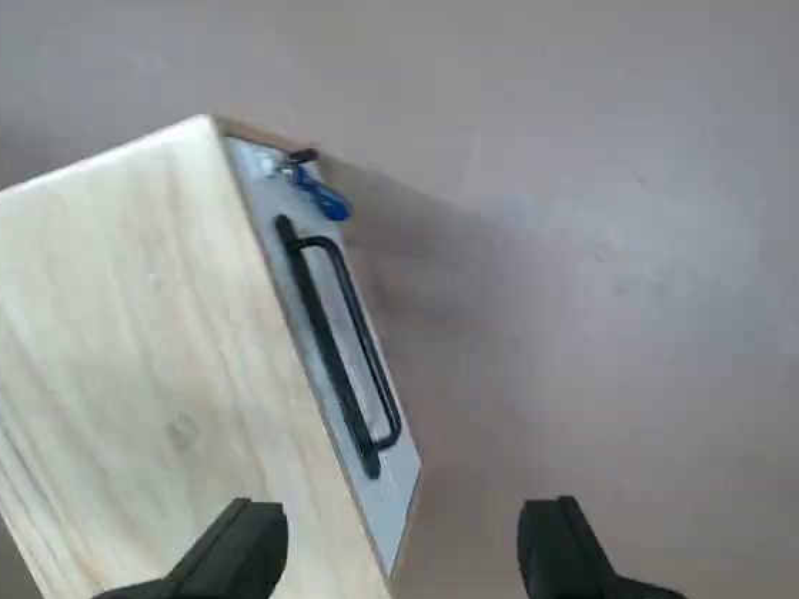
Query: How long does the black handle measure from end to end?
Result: ~17.4 centimetres
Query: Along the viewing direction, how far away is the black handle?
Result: ~41.9 centimetres
